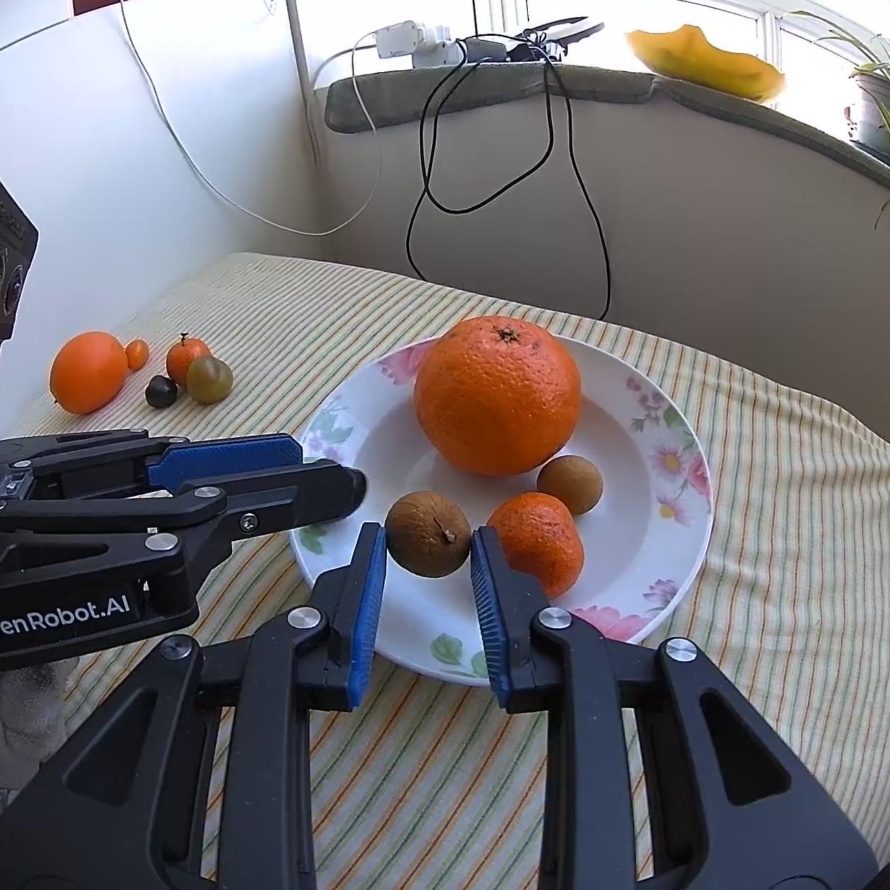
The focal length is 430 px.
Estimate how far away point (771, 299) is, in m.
0.32
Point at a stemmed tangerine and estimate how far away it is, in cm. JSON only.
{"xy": [185, 354], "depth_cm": 26.9}
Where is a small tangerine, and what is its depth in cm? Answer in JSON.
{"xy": [536, 542], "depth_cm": 12.9}
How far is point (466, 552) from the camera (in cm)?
11.9
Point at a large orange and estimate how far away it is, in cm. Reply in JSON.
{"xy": [497, 395], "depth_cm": 15.6}
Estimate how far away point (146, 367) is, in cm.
31.6
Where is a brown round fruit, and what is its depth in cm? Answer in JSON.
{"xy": [428, 533], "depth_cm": 11.7}
